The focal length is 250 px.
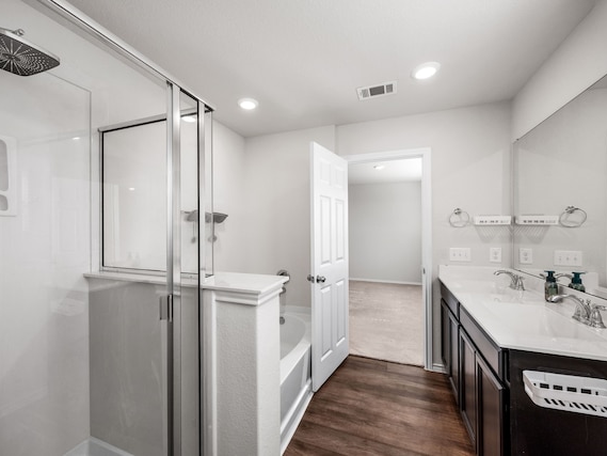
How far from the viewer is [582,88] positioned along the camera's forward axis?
4.75 feet

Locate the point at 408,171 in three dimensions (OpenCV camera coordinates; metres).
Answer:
(2.12, -1.15, 5.17)

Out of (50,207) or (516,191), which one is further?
(516,191)

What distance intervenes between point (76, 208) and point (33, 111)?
440 mm

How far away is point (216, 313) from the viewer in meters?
1.27

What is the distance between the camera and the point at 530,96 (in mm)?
1962

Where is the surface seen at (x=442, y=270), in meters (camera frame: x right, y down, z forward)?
(1.30, 0.40, 2.40)

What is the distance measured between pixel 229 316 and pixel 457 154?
8.02 ft

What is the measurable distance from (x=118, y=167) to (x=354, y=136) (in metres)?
2.20

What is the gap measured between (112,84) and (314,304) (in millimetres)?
1900

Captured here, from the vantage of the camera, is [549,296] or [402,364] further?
[402,364]

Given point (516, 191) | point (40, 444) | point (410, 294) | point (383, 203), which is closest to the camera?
point (40, 444)

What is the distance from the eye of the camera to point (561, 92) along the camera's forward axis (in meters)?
1.63

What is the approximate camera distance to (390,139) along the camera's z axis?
8.53 feet

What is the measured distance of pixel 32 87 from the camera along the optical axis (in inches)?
41.3

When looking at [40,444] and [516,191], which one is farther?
[516,191]

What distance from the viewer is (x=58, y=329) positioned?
1.19m

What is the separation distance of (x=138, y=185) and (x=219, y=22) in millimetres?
985

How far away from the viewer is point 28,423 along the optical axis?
107 centimetres

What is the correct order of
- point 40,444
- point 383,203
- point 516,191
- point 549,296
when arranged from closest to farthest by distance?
1. point 40,444
2. point 549,296
3. point 516,191
4. point 383,203

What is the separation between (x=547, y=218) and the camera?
5.98 ft

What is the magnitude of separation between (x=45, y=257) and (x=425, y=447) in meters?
2.34

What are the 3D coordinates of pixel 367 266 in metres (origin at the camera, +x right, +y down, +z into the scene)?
(1.64, 0.99, 6.51)
